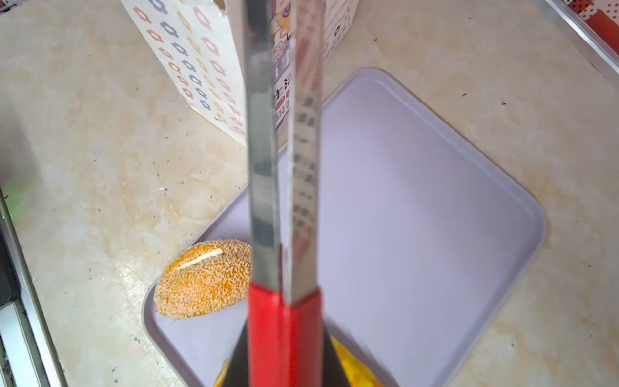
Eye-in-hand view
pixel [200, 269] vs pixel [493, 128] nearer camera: pixel [200, 269]
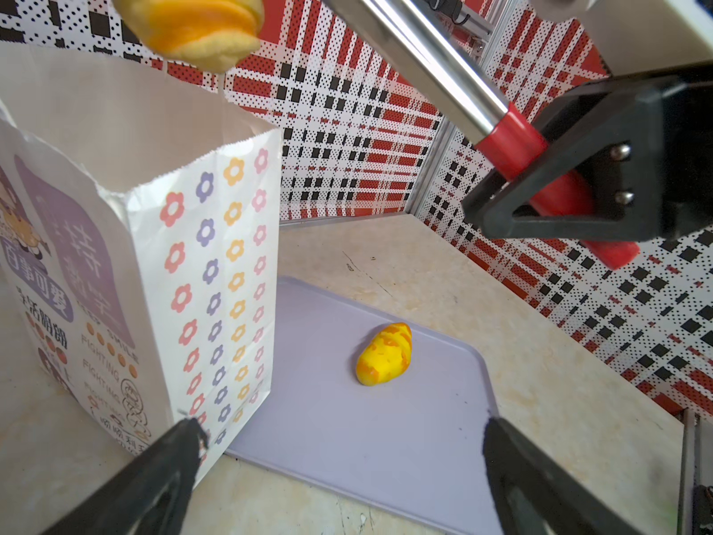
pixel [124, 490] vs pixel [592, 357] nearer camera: pixel [124, 490]
